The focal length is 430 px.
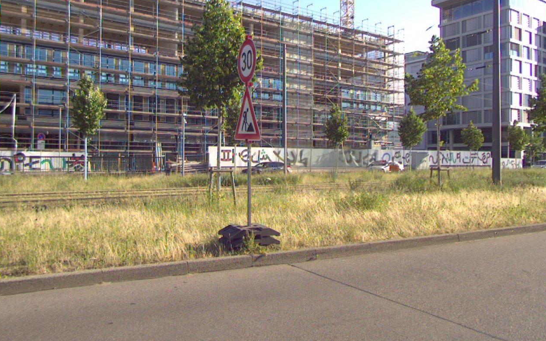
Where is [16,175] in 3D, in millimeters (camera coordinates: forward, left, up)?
(20308, 12911, -241)

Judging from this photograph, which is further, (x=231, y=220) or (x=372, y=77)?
(x=372, y=77)

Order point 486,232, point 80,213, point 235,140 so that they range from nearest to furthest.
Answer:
point 235,140 → point 486,232 → point 80,213

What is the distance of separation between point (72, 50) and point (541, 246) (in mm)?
45191

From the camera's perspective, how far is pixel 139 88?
151ft

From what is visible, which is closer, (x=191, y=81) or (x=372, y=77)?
(x=191, y=81)

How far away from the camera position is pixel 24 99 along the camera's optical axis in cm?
3892

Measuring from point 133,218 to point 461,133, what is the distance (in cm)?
4634

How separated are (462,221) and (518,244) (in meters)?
1.29

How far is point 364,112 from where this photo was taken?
66175 millimetres

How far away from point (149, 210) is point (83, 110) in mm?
15649

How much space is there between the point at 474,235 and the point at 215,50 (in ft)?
22.0

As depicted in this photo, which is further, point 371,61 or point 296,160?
point 371,61

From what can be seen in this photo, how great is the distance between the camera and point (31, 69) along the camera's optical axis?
123 ft

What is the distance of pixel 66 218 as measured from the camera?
8714 mm

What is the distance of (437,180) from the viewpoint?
17583 mm

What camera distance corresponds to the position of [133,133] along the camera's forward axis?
1786 inches

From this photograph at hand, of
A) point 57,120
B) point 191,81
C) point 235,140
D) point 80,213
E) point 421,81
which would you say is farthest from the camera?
point 57,120

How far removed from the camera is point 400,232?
24.6ft

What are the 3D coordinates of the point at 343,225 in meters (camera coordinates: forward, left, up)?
(7.68, -1.21, -0.92)

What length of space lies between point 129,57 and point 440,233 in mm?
43812

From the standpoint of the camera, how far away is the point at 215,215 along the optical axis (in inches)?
341

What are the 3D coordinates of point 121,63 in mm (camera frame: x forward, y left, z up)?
(42561, 15755, 10688)
